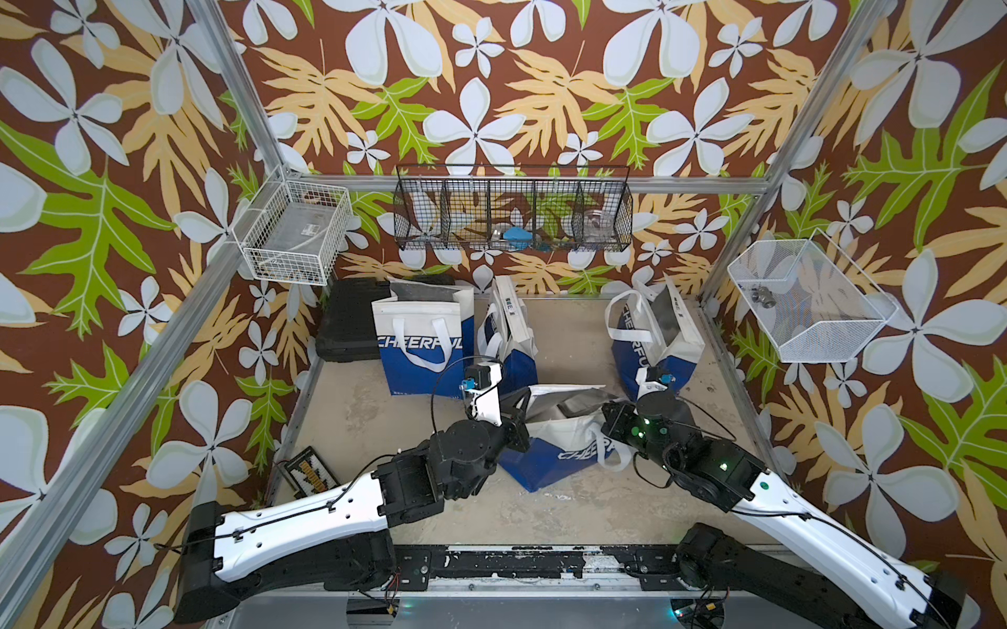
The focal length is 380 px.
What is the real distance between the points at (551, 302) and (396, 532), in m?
0.765
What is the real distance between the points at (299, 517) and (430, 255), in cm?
83.6
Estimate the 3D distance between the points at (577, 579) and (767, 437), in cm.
62.3
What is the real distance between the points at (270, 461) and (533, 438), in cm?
64.9
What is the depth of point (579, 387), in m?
0.659
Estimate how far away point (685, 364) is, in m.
0.852
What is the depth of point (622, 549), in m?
0.786
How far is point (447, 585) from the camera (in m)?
0.748
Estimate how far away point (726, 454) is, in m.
0.524
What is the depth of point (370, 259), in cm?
115.7
